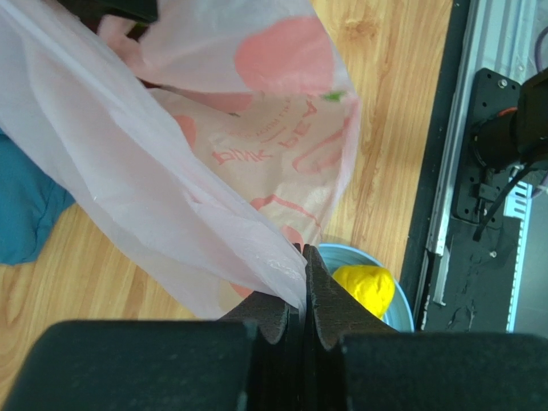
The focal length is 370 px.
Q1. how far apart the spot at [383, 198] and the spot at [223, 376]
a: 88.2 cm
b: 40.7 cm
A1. b

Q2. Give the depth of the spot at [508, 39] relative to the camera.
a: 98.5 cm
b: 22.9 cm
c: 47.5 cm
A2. c

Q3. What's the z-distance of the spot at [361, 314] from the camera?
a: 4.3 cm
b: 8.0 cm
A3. b

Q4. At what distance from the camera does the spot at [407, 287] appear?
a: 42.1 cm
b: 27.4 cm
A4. a

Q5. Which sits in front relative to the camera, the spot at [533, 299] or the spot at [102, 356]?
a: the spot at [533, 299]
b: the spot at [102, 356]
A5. b

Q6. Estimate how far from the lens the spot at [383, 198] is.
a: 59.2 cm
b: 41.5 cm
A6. b

